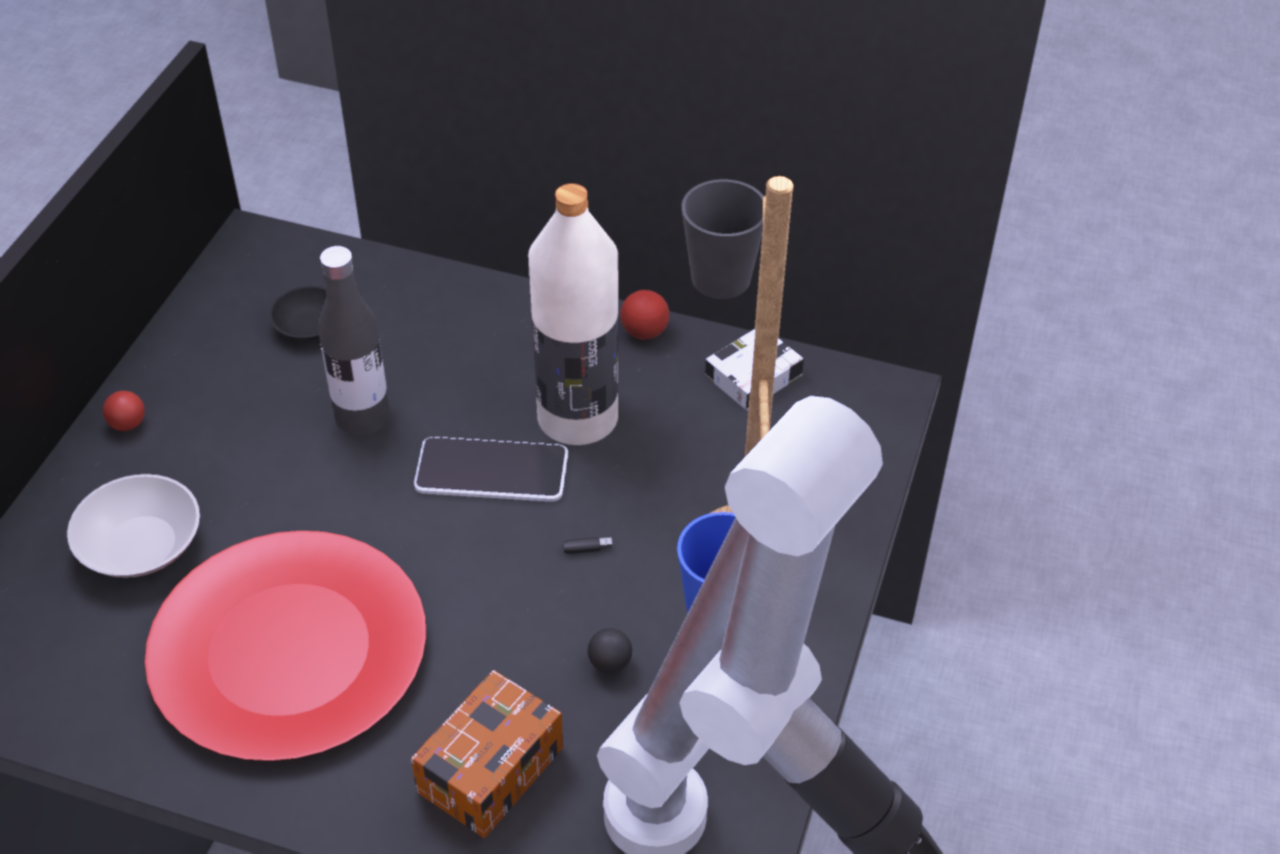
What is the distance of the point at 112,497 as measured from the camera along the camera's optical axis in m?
1.75

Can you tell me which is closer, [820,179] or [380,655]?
[380,655]

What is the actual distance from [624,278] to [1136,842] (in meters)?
1.12

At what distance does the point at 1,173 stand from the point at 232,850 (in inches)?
66.63

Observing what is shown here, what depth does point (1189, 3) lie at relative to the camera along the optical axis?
12.996 feet

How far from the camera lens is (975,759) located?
2606 mm

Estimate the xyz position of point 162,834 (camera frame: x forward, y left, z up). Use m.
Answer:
(2.326, 0.649, -0.554)

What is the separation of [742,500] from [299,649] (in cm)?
71.3

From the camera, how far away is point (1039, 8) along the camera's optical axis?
1907mm

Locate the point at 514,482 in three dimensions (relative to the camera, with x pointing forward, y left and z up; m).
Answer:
(1.786, 0.131, -0.058)

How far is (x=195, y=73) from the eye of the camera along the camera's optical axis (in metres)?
1.92

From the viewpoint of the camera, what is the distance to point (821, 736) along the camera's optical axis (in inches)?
47.51

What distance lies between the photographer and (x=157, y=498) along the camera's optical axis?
69.21 inches

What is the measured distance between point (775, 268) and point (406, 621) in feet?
1.71

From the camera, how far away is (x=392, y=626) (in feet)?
5.44

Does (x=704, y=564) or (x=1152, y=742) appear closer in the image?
(x=704, y=564)

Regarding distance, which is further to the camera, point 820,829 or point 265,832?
point 820,829
